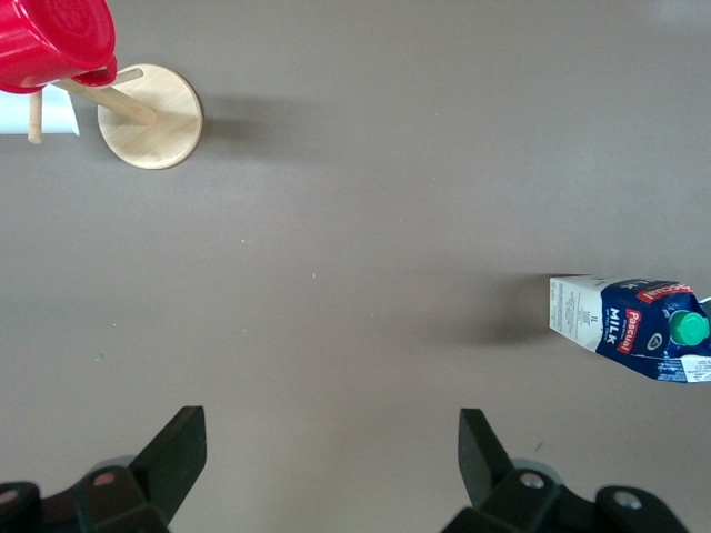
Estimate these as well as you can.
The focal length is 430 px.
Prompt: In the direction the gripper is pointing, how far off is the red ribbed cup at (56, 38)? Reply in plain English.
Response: The axial distance from the jaws to the red ribbed cup at (56, 38) is 4.3 in.

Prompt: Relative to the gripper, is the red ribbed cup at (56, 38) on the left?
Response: Yep

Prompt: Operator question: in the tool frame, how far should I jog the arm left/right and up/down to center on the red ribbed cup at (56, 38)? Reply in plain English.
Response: The alignment correction needed for the red ribbed cup at (56, 38) in gripper coordinates is 6.7 in left and 7.6 in up.

